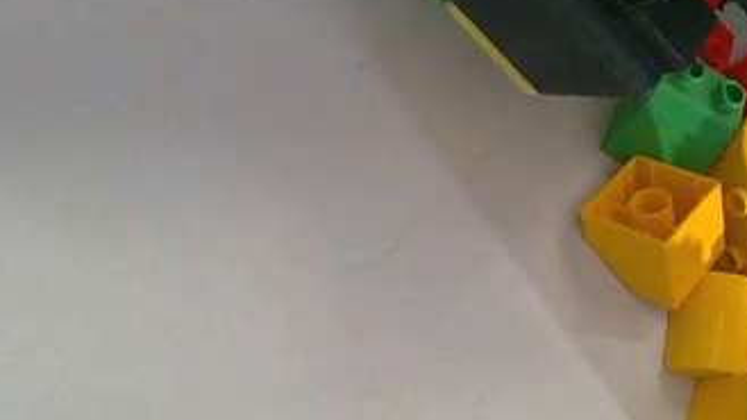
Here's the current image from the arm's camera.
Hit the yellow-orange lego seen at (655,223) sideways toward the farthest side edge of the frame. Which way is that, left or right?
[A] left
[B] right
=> [A]
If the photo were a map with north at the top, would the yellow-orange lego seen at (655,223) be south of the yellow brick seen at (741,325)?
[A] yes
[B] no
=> [B]
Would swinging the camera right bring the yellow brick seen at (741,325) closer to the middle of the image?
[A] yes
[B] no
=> [A]
